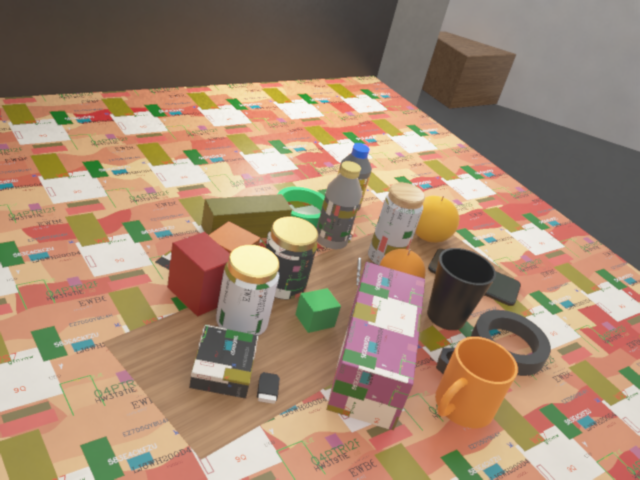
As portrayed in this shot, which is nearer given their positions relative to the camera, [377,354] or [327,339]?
[377,354]

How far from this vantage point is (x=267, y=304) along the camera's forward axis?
892 mm

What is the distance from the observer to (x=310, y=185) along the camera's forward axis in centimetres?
127.4

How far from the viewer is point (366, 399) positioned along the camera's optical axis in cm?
82.5

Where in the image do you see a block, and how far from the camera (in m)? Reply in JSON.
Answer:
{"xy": [245, 213], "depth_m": 1.062}

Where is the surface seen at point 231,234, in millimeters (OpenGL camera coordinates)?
(-128, 8, -1002)

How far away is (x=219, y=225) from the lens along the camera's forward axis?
105.5 cm

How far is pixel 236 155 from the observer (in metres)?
1.304

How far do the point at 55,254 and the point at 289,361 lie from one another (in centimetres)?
36.4

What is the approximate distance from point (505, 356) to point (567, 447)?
140mm

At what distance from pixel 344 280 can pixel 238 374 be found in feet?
0.955

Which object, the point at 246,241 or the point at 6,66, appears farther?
the point at 6,66

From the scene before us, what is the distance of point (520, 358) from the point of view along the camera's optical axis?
3.177 ft

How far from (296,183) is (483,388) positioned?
0.570 m

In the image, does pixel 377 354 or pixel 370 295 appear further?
pixel 370 295

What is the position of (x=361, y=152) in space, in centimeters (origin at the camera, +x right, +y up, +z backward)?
(7.0, 14.7, -117.2)

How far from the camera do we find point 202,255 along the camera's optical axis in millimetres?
910

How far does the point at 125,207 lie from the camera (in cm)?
109.6
